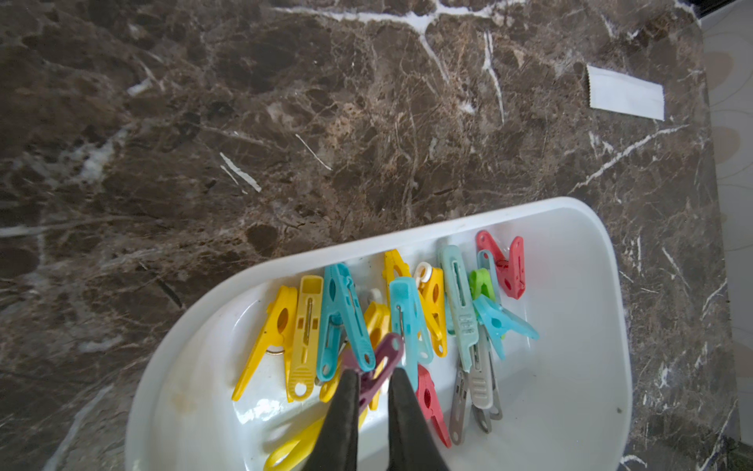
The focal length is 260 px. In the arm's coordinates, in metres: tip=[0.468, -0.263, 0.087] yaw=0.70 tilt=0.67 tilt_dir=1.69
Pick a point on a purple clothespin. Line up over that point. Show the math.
Purple clothespin: at (386, 354)
Spot straight below the gripper: (340, 349)
Error right in the image: about 0.020 m
Error up in the image: about -0.001 m
Image right, in the arm's axes = (cos(yaw), sin(yaw)) = (cos(0.70), sin(0.70)) = (0.765, 0.644)
Image up, in the arm's axes = (-sin(yaw), cos(yaw)) = (-0.644, 0.765)
Move = error right * image right + error up * image up = 0.020 * (0.765, 0.644) + (-0.001) * (-0.644, 0.765) = (0.016, 0.012) m
New position = tip + move = (0.468, -0.263) + (0.016, 0.012) = (0.484, -0.251) m
Length of the move = sqrt(0.016^2 + 0.012^2) = 0.02000 m
Lined up already (within 0.02 m)? 0.02000 >= 0.02, so no
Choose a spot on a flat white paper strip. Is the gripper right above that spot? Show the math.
Flat white paper strip: at (626, 94)
Spot straight below the gripper: (340, 349)
Error right in the image: about 0.332 m
Error up in the image: about 0.211 m
Image right, in the arm's axes = (cos(yaw), sin(yaw)) = (cos(0.70), sin(0.70)) = (0.765, 0.644)
Image up, in the arm's axes = (-sin(yaw), cos(yaw)) = (-0.644, 0.765)
Move = error right * image right + error up * image up = 0.332 * (0.765, 0.644) + 0.211 * (-0.644, 0.765) = (0.118, 0.375) m
New position = tip + move = (0.468, -0.263) + (0.118, 0.375) = (0.586, 0.112) m
Length of the move = sqrt(0.118^2 + 0.375^2) = 0.393 m
Lined up (within 0.02 m)? 0.393 >= 0.02, so no
